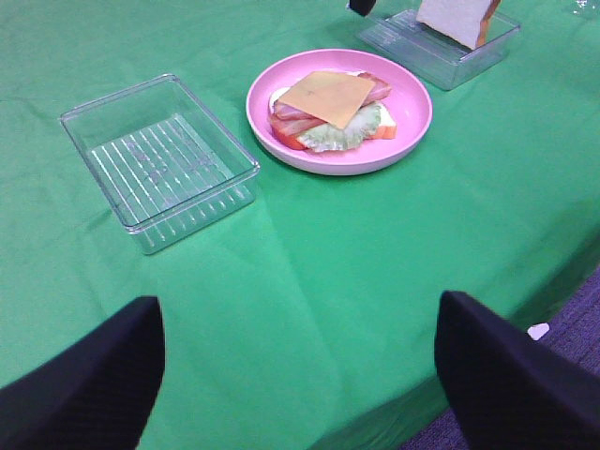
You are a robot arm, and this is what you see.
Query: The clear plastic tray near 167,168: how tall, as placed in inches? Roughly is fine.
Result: 2 inches
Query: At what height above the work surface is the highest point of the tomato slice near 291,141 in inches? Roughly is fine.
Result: 1 inch
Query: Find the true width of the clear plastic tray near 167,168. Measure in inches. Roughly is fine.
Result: 5 inches
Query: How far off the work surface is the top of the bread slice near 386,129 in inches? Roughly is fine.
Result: 1 inch
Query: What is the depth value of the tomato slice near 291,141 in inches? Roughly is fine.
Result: 20 inches
